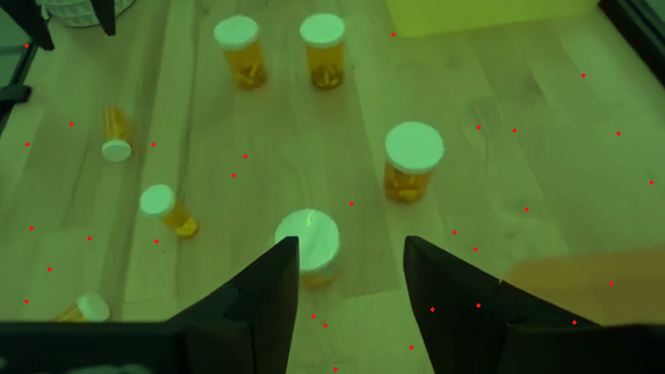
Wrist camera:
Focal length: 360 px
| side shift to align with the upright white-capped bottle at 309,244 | left: 1.6 cm |
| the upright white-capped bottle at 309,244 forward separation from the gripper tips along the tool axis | 11.7 cm |
